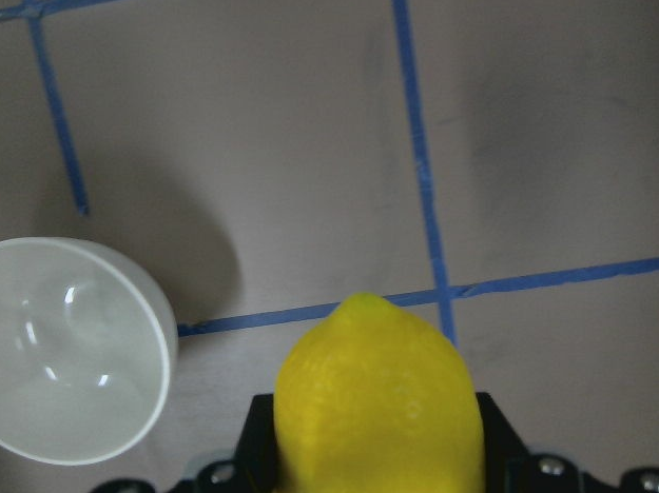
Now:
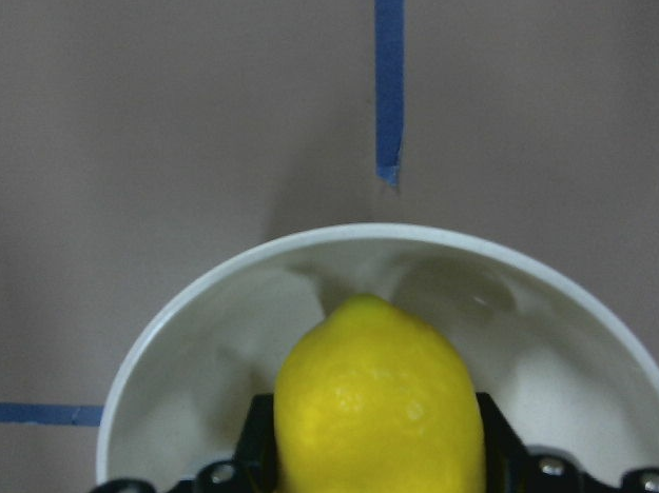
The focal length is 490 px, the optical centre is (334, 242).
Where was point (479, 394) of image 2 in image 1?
on the gripper
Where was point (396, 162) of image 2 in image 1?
[85, 204]
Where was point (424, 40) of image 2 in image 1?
[84, 145]
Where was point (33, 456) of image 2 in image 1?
out of view
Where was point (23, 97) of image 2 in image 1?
out of view
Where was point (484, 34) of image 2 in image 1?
[110, 139]
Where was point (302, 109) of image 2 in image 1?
[35, 184]
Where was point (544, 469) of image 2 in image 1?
on the gripper
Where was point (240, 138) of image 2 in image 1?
[9, 202]
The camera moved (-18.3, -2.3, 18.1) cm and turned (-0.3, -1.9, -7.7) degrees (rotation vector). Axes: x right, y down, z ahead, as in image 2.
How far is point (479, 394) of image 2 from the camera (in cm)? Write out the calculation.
Match in image 1: it moves with the camera, so can't triangulate
Depth by eye ≈ 15.1 cm
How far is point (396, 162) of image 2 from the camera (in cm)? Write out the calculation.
Match in image 1: (85, 204)
Lens distortion: small
Corrected for the turn = (85, 204) rotated by (0.3, 1.9, 7.7) degrees = (112, 171)
Parallax in x = 112 - 396 = -284 px
Pixels from centre = 112 - 334 = -222 px
Depth = (focal length × move right - pixels from centre × move ahead) / parallax = (490 × (-18.3) - (-222) × 18.1) / (-284) = (-8967 - (-4018.2)) / (-284) = -4948.8 / (-284) = 17.4 cm
